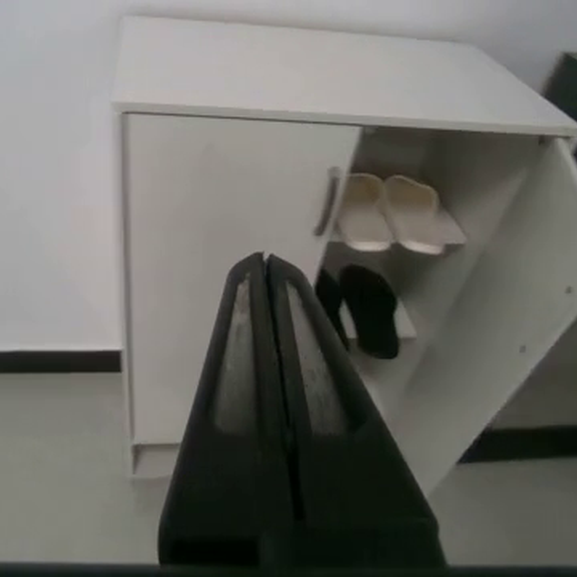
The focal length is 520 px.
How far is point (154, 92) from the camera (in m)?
0.497
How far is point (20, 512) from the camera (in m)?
0.937
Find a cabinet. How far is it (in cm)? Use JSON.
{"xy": [321, 72], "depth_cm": 58.7}
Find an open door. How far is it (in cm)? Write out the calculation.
Pixel: (545, 305)
Edge pixels: (460, 297), (548, 347)
Size in the image = sqrt((548 - 460)^2 + (347 - 297)^2) = 101 px
True size: about 13.5 cm
Depth = focal length * true size / size in the image = 520 * 13.5 / 101 = 69.5 cm
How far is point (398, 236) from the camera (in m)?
0.711
